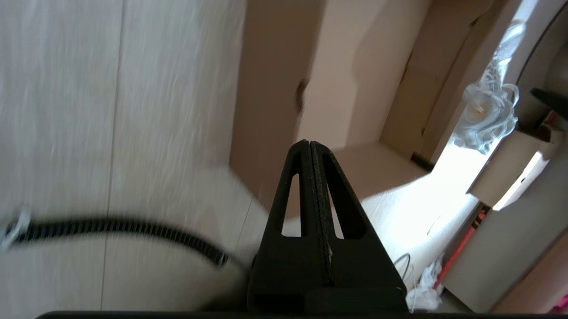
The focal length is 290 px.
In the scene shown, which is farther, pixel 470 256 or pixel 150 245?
pixel 470 256

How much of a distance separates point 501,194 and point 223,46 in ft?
3.65

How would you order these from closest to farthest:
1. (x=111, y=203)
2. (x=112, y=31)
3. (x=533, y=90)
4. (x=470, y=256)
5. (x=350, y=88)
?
(x=112, y=31)
(x=111, y=203)
(x=350, y=88)
(x=533, y=90)
(x=470, y=256)

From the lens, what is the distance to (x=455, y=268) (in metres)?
1.47

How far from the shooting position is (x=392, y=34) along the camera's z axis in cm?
42.3

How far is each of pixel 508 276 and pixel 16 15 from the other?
1.73 m

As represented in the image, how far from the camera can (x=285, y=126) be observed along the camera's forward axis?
10.81 inches

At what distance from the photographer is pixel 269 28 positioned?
27.4 cm

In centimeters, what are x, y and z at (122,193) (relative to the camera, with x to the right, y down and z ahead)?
(-18.3, 3.5, 32.6)

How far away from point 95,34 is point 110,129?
88mm

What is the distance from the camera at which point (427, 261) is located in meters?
1.35

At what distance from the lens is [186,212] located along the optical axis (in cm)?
39.1

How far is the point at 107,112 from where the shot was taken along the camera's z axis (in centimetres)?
27.4

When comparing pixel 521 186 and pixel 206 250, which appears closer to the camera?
pixel 206 250

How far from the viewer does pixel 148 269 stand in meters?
0.41

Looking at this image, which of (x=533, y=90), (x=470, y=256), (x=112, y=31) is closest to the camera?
(x=112, y=31)

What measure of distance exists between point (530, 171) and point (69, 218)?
1.29m

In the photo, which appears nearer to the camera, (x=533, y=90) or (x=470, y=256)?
(x=533, y=90)

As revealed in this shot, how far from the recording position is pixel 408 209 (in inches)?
33.66

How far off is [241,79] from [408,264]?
1.14 m

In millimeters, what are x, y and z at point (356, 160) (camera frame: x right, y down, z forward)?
(119, -4, 475)

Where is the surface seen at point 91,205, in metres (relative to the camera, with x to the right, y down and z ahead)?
(-0.209, 0.047, 0.312)

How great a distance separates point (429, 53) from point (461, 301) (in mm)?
1562
